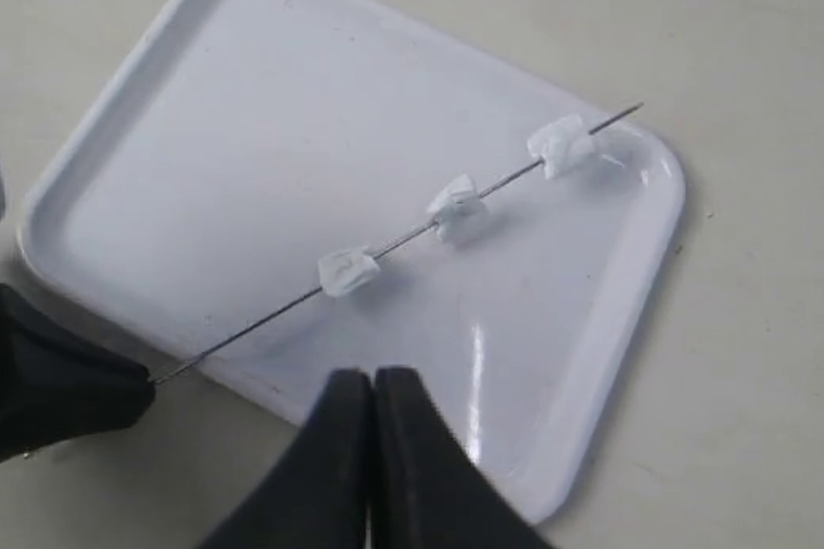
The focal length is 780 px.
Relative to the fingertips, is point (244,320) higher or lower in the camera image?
In the camera image, point (244,320) appears higher than the fingertips.
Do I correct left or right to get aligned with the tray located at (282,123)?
The tray located at (282,123)? left.
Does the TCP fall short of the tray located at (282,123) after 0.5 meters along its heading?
No.
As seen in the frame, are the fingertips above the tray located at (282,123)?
No.
